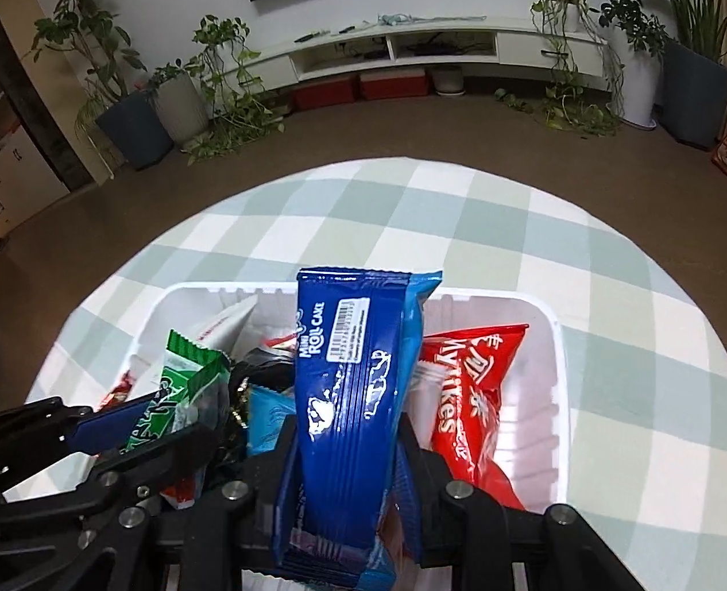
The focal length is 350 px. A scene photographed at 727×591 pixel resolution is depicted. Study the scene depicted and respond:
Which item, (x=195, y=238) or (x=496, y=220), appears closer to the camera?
(x=496, y=220)

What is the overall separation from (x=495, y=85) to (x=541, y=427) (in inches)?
75.31

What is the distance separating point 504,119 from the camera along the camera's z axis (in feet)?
4.380

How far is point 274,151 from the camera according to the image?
1.519 m

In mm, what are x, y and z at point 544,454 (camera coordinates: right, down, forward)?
(87, 72, 138)

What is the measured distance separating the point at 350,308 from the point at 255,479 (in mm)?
62

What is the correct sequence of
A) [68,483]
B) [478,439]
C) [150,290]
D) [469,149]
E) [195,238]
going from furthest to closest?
[469,149], [195,238], [150,290], [68,483], [478,439]

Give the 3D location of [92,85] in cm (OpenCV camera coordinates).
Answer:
(-181.5, -153.9, 155.6)

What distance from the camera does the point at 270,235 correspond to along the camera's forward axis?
0.308 metres

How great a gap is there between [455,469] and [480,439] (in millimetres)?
16

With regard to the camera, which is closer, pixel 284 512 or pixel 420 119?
pixel 284 512

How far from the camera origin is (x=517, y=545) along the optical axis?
0.057 meters

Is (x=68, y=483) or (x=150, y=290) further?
(x=150, y=290)

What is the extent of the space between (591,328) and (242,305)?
21.4cm

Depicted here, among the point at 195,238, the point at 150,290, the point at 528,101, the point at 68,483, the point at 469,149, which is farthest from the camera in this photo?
the point at 528,101

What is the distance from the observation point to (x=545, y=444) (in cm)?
14.2

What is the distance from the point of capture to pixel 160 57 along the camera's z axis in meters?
1.516

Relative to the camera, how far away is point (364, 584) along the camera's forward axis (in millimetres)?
82

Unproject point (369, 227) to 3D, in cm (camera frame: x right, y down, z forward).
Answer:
(0.5, -5.5, 28.5)

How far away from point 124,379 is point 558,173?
4.283 feet

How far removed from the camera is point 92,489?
6.7cm

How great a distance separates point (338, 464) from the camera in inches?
3.65

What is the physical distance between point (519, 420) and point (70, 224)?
2895 mm
